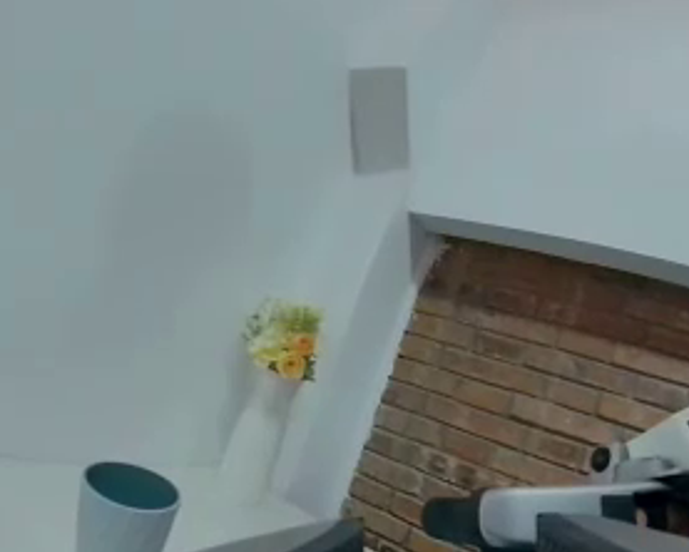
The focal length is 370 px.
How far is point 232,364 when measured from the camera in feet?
2.331

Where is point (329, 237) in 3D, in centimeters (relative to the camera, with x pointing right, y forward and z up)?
(-3.3, 82.9, 8.3)

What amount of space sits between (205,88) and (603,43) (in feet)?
3.056

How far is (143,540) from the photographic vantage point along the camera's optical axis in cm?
24.0

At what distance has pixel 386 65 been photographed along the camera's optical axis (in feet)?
2.457

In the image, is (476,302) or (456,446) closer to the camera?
(456,446)

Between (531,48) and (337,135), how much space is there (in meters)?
0.581

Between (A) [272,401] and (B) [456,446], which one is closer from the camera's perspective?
(A) [272,401]

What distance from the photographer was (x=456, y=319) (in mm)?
824

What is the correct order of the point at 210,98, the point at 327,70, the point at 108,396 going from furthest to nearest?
the point at 327,70, the point at 210,98, the point at 108,396

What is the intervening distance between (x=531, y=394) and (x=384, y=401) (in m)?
0.334

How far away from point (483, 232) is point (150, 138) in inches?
24.47

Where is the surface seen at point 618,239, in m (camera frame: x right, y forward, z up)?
(0.493, 0.577, 0.086)

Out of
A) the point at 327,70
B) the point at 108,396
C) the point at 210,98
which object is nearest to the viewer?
the point at 108,396

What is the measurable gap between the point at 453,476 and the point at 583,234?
1.832ft

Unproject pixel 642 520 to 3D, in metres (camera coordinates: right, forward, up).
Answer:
(0.149, 0.126, -0.125)

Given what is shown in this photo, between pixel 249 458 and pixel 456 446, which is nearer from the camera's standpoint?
pixel 249 458

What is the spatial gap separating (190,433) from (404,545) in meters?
0.492

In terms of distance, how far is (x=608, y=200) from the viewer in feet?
2.017

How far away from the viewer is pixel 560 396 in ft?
2.088

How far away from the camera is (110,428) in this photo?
0.545 metres

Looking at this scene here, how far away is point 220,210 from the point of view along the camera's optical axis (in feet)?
2.151

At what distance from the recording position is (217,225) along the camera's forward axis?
0.659m
